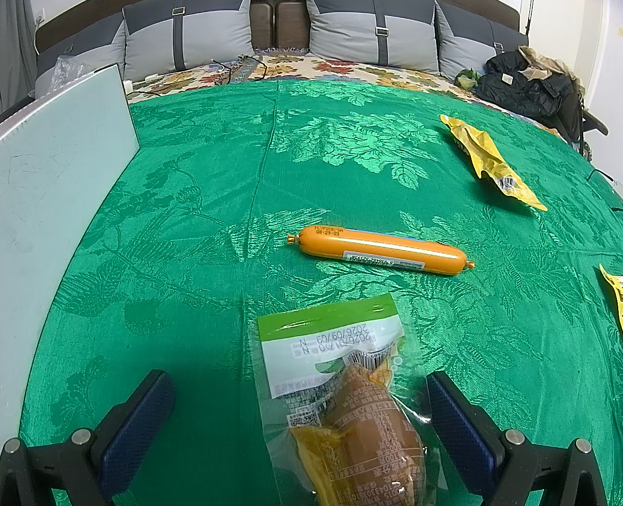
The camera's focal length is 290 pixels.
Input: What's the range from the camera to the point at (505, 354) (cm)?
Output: 11.7 centimeters
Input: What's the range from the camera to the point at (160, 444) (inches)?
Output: 3.3 inches
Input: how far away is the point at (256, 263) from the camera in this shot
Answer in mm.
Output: 149 millimeters
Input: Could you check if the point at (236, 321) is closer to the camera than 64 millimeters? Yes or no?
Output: no
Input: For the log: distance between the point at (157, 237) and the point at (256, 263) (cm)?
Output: 6.9 centimeters
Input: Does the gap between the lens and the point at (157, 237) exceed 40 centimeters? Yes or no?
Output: no
